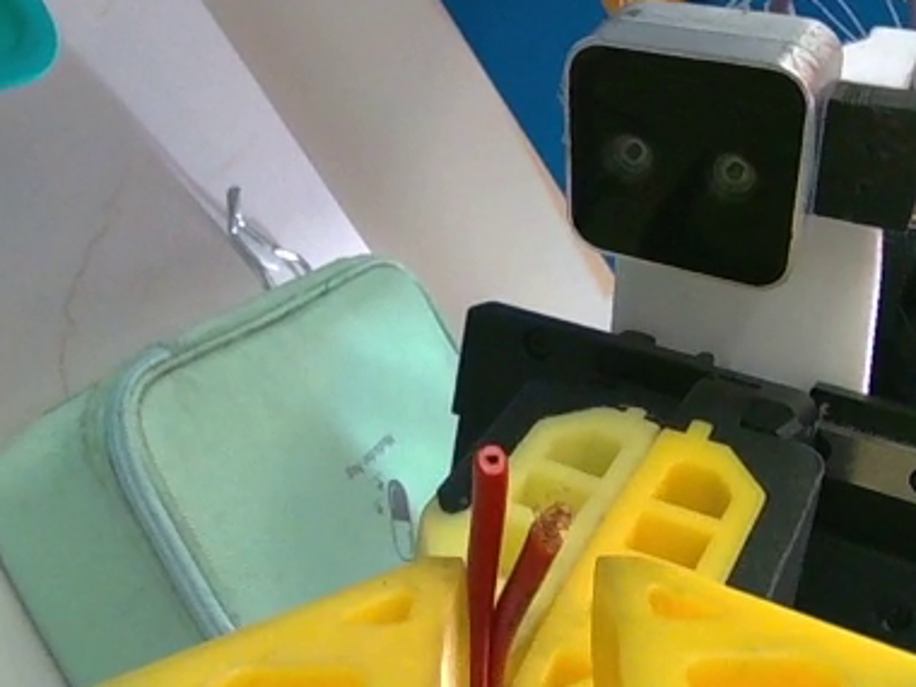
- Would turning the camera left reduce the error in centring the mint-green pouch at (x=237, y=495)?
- yes
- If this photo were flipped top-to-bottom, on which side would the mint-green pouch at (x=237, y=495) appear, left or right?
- left
